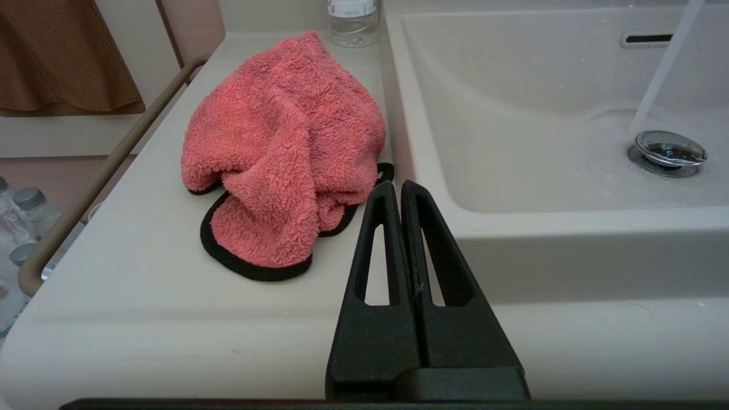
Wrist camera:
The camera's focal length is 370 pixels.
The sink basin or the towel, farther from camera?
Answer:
The sink basin.
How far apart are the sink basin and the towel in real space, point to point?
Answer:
309mm.
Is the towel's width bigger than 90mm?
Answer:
Yes.
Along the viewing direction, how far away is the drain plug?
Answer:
397mm.
